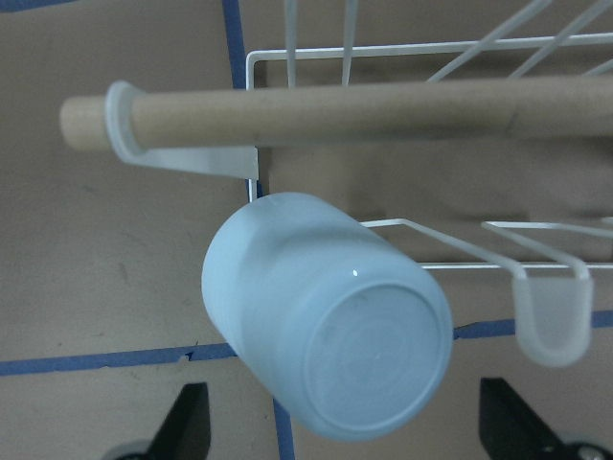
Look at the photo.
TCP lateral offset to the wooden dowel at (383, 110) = 0.6 centimetres to the right
